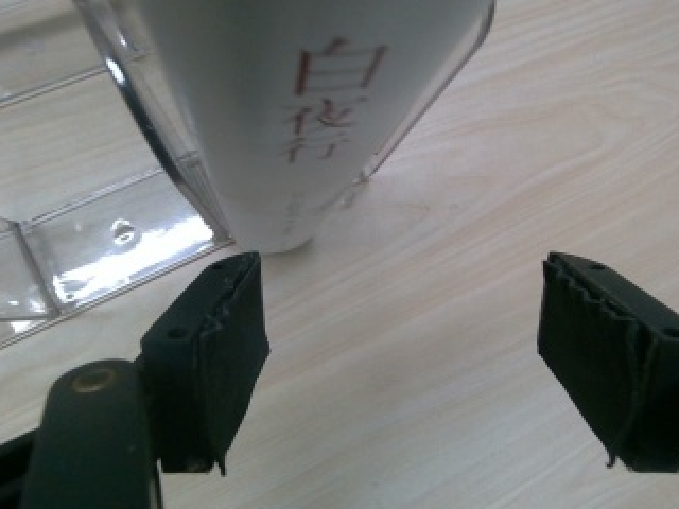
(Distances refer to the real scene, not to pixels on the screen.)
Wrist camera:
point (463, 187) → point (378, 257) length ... 60 millimetres
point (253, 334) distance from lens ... 94 millimetres
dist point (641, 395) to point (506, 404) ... 183 millimetres
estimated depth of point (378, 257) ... 233 millimetres
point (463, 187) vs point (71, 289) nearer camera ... point (71, 289)
